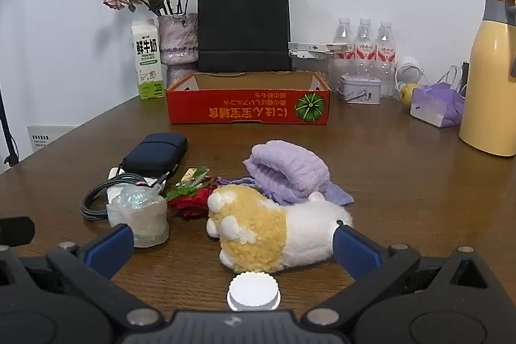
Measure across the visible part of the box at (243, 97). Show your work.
True span ≈ 32.2 cm
Endpoints: (167, 97), (330, 98)
Apparent span = √((330 − 167)² + (98 − 97)²) = 163 px
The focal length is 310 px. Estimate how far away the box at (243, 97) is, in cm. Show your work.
Depth = focal length × true span ÷ apparent span = 310 × 32.2 ÷ 163 = 61.2 cm
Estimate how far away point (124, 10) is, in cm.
94.1
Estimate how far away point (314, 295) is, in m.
0.224
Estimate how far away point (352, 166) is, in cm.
42.5
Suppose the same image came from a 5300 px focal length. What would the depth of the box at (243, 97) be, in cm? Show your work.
Depth = focal length × true span ÷ apparent span = 5300 × 32.2 ÷ 163 = 1047.0 cm
